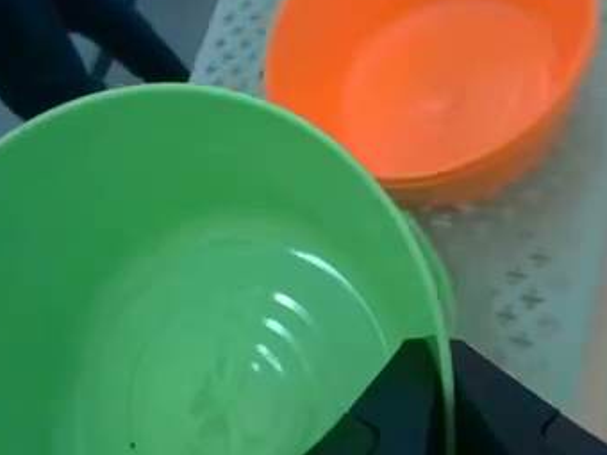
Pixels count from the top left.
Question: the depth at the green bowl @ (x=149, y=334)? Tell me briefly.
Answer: The depth of the green bowl @ (x=149, y=334) is 6.2 inches.

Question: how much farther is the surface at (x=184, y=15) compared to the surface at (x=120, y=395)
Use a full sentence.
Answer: From the camera, the surface at (x=184, y=15) is more distant than the surface at (x=120, y=395) by 62.1 inches.

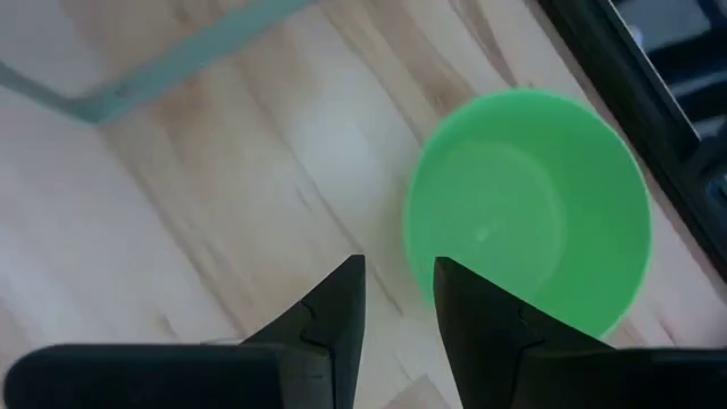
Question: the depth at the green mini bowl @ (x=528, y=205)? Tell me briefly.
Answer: The depth of the green mini bowl @ (x=528, y=205) is 8.3 inches.

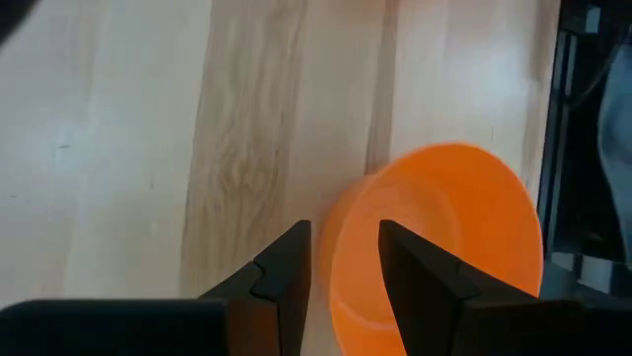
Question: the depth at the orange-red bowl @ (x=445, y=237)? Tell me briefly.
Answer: The depth of the orange-red bowl @ (x=445, y=237) is 7.4 inches.

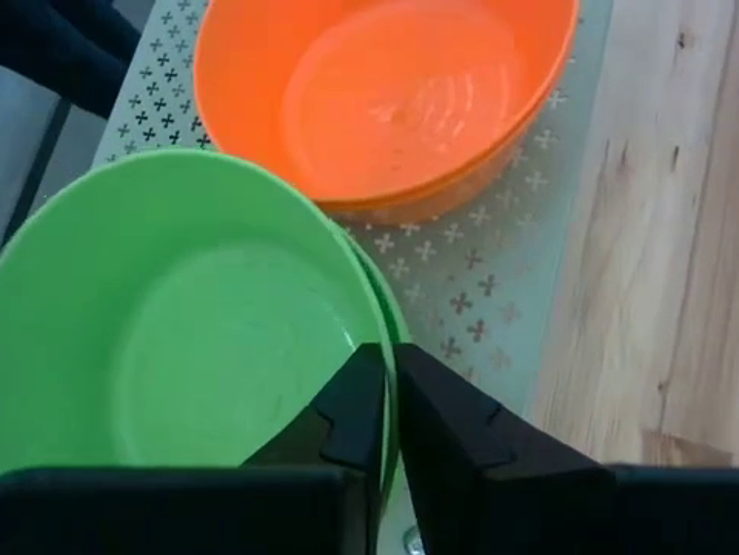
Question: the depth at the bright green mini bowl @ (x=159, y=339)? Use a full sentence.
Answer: The depth of the bright green mini bowl @ (x=159, y=339) is 5.6 inches.

